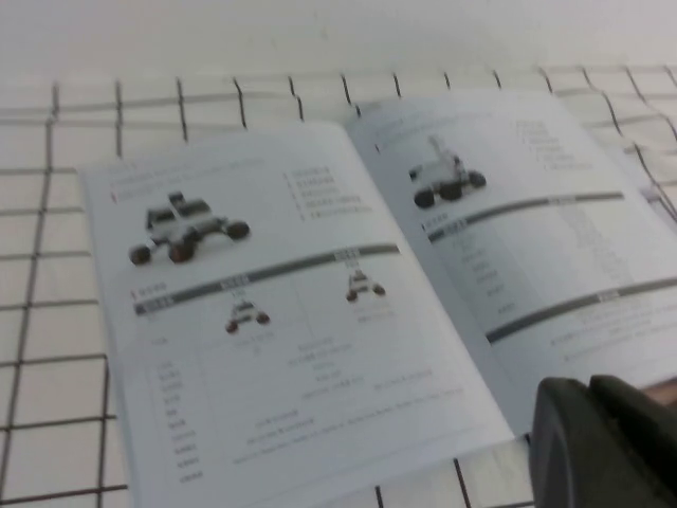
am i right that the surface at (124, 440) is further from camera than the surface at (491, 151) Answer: No.
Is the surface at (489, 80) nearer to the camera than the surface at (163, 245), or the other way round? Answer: The surface at (163, 245).
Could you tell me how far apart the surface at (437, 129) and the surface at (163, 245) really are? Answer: 24.9 cm.
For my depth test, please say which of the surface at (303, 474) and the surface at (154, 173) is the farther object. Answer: The surface at (154, 173).
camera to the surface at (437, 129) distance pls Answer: 53.9 cm.
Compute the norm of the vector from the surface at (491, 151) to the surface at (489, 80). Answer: 10.6 cm.
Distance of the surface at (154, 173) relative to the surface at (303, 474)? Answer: 24.7 cm.
